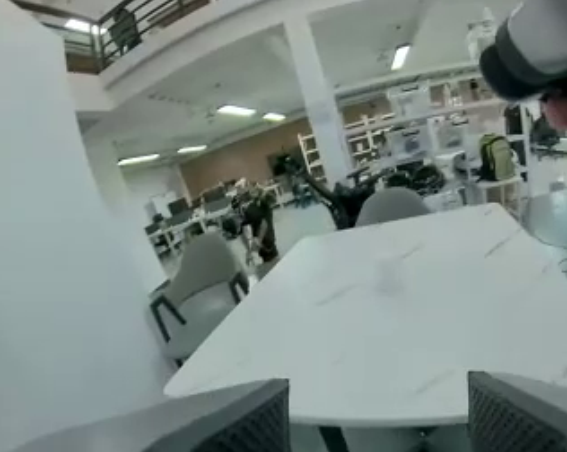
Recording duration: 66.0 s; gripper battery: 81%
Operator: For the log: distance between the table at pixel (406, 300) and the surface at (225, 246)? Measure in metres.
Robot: 1.19 m
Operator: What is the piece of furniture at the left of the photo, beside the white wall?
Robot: A grey chair
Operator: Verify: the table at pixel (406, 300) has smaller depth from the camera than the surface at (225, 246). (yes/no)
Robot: yes
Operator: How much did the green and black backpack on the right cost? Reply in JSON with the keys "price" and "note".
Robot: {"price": null, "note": "The photo doesn't show what the backpack cost."}
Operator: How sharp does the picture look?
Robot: Soft and somewhat blurry
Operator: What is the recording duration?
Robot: The recording duration is 66.0 s.
